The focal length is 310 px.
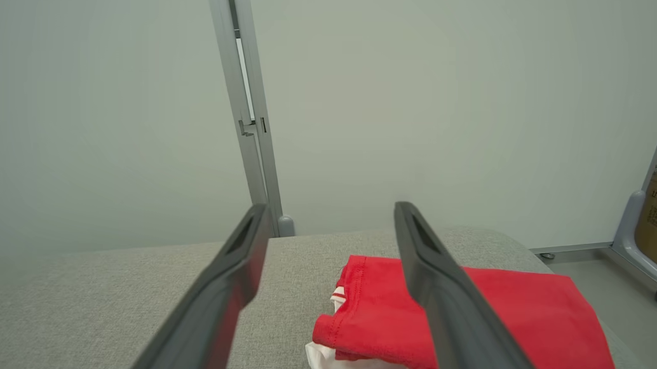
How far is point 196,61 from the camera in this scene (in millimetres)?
520

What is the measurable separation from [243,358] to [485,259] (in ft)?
1.07

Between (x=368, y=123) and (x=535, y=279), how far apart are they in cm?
41.1

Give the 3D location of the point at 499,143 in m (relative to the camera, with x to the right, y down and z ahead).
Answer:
(0.358, -0.087, 0.660)

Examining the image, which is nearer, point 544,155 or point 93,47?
point 93,47

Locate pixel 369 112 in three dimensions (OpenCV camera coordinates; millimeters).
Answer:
(78, -140, 602)

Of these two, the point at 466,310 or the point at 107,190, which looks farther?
the point at 107,190

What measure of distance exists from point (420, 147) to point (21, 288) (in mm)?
686

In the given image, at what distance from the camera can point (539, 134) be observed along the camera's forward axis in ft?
2.17

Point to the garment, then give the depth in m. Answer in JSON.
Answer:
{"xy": [546, 324], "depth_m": 0.219}

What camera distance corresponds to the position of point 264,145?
0.60 metres

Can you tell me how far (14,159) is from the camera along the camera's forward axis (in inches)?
21.92

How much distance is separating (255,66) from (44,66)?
353 millimetres

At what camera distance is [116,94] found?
52.8 centimetres

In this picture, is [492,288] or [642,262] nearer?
[492,288]

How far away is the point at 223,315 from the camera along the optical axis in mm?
70

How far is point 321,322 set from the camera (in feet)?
0.72

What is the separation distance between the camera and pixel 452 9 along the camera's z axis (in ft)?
1.77
